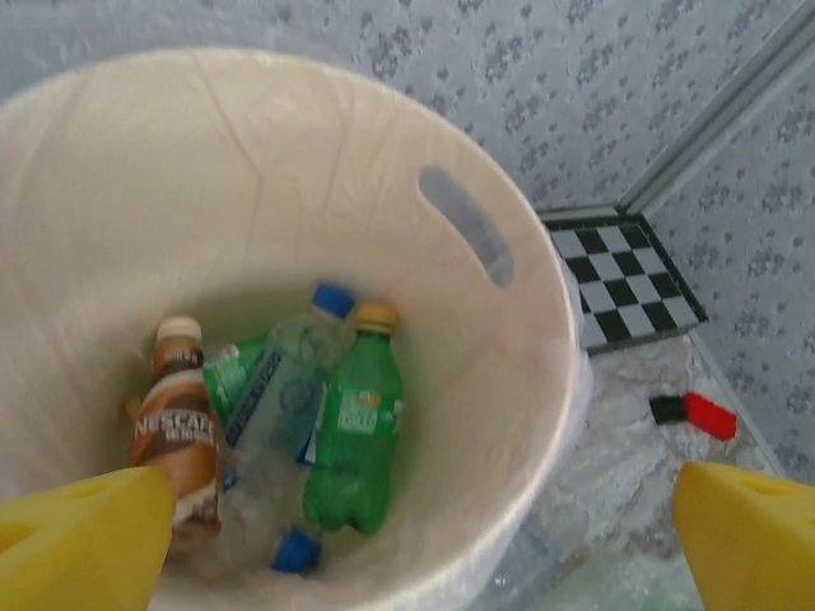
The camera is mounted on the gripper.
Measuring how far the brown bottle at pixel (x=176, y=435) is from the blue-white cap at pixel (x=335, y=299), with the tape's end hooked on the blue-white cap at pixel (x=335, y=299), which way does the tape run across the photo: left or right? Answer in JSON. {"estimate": "left"}
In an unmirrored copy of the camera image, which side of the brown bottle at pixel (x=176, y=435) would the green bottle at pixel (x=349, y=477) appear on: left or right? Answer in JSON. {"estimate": "right"}
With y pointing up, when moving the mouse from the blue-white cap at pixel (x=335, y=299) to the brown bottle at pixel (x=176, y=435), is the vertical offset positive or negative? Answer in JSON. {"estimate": "negative"}
